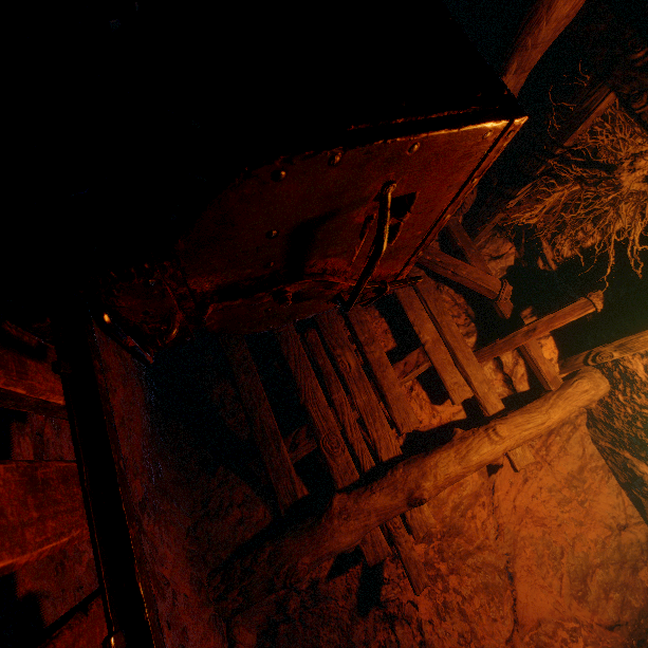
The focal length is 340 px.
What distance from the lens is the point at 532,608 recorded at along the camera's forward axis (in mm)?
3379

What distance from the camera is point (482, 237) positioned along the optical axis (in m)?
4.36

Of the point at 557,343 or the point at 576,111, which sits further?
the point at 557,343

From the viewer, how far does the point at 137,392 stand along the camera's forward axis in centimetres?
270

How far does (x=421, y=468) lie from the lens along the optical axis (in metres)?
3.00

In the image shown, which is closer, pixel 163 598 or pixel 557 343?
pixel 163 598

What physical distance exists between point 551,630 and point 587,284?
138 inches

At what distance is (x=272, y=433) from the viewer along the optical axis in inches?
124

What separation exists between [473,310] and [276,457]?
3.03 m

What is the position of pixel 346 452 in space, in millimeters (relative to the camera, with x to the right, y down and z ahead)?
(212, 1230, 3212)

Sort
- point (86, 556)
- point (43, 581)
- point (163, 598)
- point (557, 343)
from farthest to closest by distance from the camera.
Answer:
1. point (557, 343)
2. point (163, 598)
3. point (86, 556)
4. point (43, 581)

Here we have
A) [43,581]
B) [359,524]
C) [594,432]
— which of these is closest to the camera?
[43,581]

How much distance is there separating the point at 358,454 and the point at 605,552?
317 centimetres

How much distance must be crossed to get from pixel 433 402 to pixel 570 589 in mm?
2407

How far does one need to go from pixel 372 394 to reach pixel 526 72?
10.3ft

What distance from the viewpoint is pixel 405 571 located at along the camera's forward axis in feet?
9.65

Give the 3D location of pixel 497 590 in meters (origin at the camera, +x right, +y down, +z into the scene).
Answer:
(1.76, 2.70, 3.39)

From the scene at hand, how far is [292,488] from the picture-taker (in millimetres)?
3008

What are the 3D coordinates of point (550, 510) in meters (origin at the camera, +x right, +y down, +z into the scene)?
(2.61, 2.15, 3.86)

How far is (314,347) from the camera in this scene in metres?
3.57

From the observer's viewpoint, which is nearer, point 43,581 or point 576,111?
point 43,581

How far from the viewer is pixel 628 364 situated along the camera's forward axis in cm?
339

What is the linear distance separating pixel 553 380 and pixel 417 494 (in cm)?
205
